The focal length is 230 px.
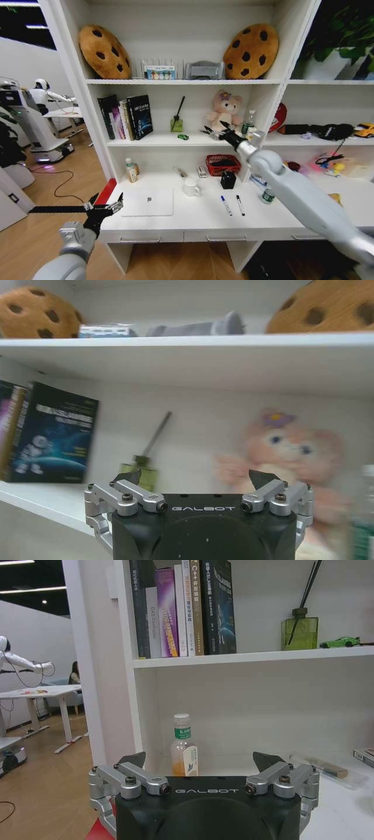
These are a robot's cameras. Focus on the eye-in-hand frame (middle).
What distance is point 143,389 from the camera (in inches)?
3.21

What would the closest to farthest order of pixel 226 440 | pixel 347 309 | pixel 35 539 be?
pixel 347 309 < pixel 226 440 < pixel 35 539

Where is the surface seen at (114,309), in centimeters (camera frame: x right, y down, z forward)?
(-3.0, -4.7, 9.4)

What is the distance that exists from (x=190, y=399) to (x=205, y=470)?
0.023 meters

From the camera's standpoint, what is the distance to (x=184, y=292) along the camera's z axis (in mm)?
82

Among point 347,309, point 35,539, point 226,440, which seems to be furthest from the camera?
point 35,539

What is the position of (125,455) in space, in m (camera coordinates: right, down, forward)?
(-0.021, 0.012, 0.081)

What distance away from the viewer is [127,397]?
8.4 cm

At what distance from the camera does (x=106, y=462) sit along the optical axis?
0.083 meters

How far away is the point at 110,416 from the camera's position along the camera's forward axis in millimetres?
86

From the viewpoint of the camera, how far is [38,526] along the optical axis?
0.318ft

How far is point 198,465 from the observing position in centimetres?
7.0

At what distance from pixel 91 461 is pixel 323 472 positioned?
7.5cm

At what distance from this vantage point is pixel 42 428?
75mm

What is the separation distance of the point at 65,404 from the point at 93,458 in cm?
2.2

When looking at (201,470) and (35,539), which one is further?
(35,539)

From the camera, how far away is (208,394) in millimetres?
73

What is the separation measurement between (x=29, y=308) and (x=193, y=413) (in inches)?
2.56

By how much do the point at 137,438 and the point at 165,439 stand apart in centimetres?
1.0

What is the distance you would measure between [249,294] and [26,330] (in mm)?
74

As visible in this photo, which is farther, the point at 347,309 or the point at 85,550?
the point at 85,550

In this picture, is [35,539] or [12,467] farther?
[35,539]

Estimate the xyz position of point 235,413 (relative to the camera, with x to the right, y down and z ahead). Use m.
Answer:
(0.015, -0.002, 0.069)
